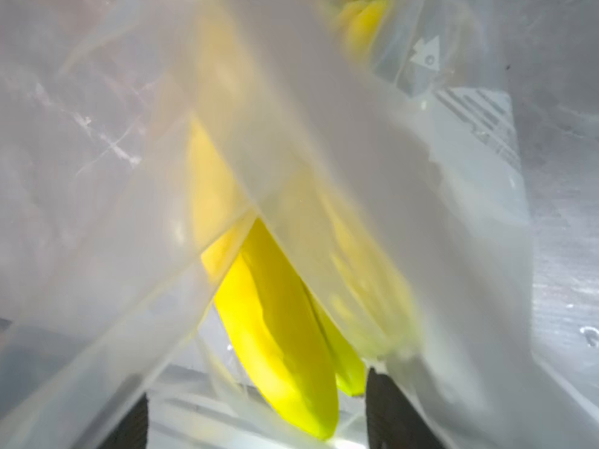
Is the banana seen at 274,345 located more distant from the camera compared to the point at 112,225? no
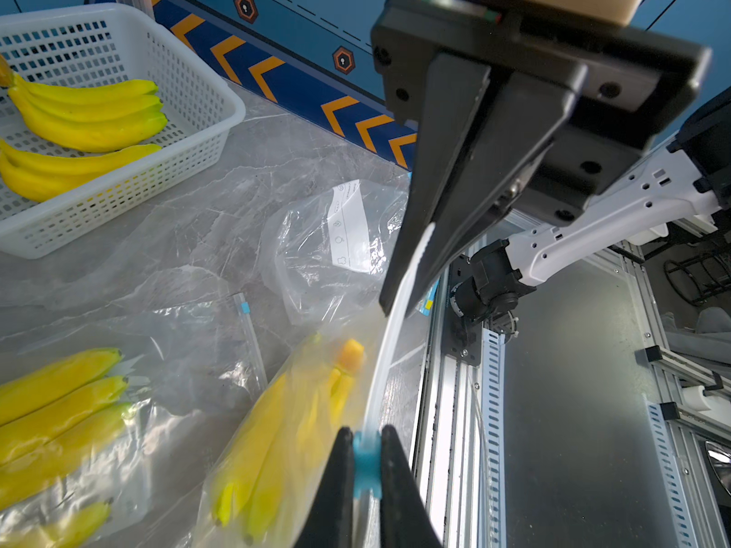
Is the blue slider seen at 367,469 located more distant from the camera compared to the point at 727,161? no
